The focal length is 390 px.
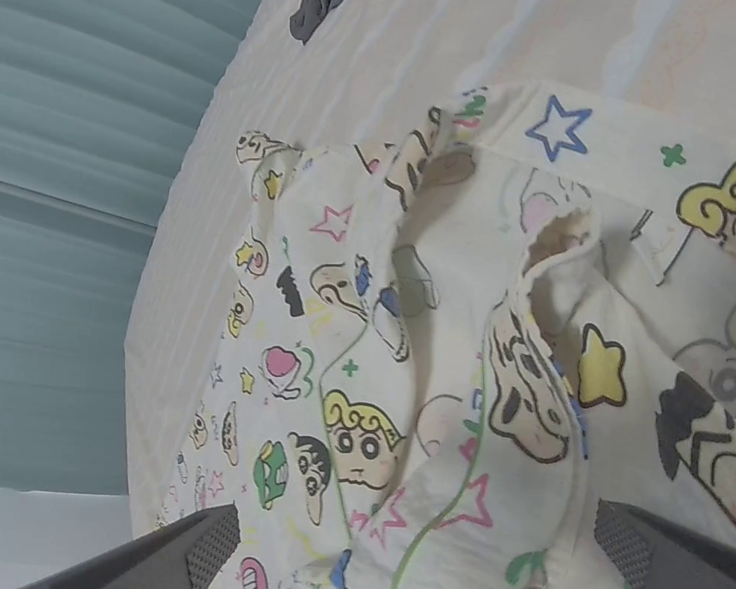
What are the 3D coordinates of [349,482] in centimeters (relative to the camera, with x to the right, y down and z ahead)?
(-0.9, 8.2, 15.7)

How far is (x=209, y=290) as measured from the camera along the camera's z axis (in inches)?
18.65

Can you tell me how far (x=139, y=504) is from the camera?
0.637 metres

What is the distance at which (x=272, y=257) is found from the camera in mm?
291

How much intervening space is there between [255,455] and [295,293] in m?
0.123

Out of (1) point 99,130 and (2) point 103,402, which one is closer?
(1) point 99,130

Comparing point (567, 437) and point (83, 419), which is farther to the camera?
point (83, 419)

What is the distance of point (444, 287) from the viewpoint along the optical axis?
0.491 ft

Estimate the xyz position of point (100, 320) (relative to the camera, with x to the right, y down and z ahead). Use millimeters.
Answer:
(-1161, 99, 1494)

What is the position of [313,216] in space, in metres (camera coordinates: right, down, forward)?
(-0.031, -0.043, 0.214)

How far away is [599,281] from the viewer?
0.336 feet

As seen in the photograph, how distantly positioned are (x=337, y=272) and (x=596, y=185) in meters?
0.124

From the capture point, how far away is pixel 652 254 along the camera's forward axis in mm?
98

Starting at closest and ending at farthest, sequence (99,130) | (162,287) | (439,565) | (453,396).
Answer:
(439,565), (453,396), (162,287), (99,130)

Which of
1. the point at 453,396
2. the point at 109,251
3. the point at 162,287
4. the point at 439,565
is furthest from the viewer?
the point at 109,251

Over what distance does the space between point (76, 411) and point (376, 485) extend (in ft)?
6.969

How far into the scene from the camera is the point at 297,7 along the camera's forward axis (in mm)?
562

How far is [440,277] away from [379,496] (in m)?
0.096

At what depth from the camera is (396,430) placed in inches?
6.07

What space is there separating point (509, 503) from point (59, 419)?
2.236m

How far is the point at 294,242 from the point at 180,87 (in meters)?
1.379

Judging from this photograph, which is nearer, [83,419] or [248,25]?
[248,25]

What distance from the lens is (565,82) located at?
14.0 cm
